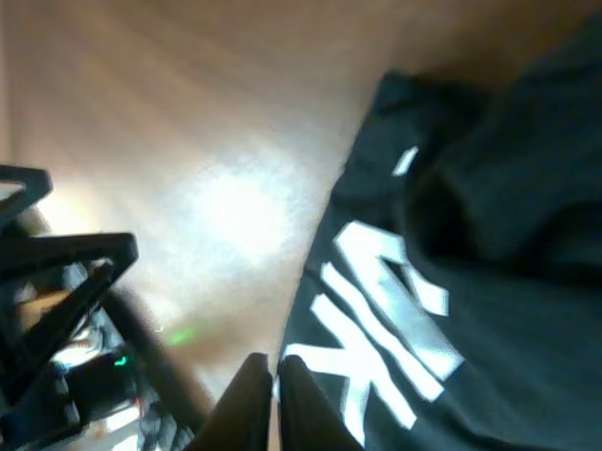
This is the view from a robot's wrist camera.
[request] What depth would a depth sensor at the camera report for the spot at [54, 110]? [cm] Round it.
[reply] ~56cm
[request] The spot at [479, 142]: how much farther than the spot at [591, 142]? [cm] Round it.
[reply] ~3cm
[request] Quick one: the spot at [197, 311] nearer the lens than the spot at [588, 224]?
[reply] no
